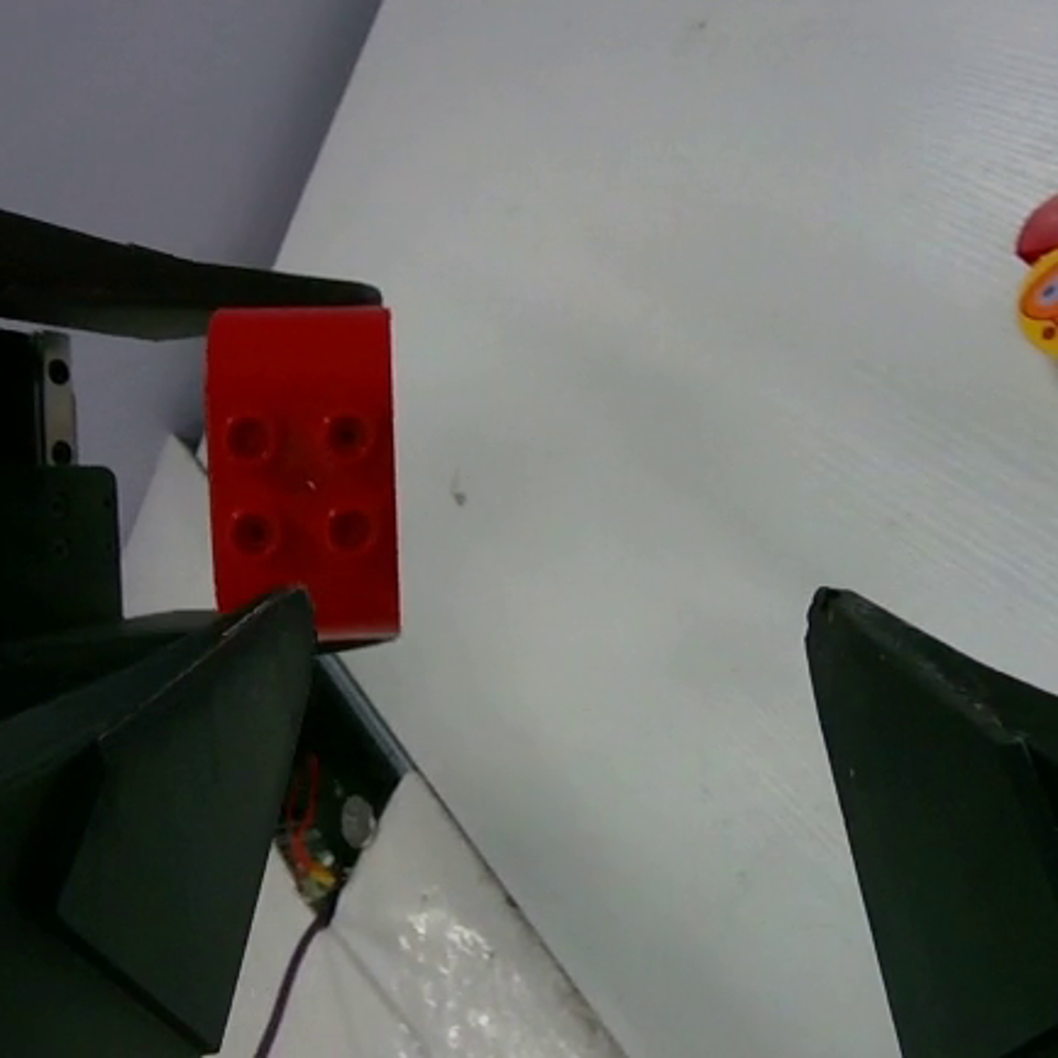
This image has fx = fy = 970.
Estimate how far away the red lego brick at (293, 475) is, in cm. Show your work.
True size ≈ 3.0 cm
Edges: (211, 478), (391, 472)
Apparent size = sqrt((391 - 211)^2 + (478 - 472)^2) = 180 px
Distance from the camera = focal length * true size / apparent size = 970 * 3.0 / 180 = 16.2 cm
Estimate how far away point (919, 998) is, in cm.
10.3
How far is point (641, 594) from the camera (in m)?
0.446
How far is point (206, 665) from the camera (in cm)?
10.9
